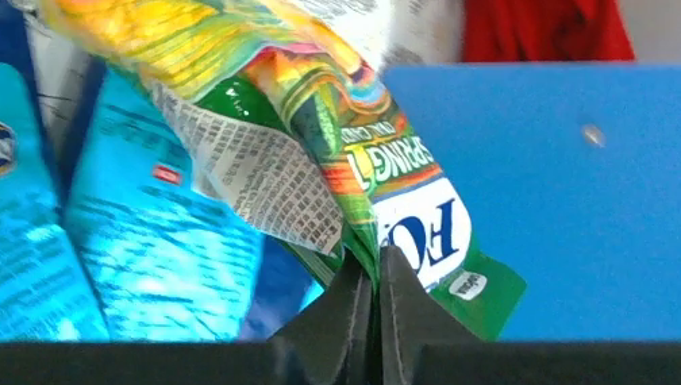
viewer distance to the surface at (x=650, y=284) ... 0.248 m
d_depth(the surface at (x=451, y=120), the surface at (x=31, y=270)) ... 0.143 m
d(the surface at (x=451, y=120), the surface at (x=138, y=150)) ... 0.176 m
range to the surface at (x=138, y=150) ... 0.215 m
further back: the surface at (x=580, y=158) or the surface at (x=315, y=81) ... the surface at (x=580, y=158)
range to the surface at (x=157, y=24) ... 0.123 m
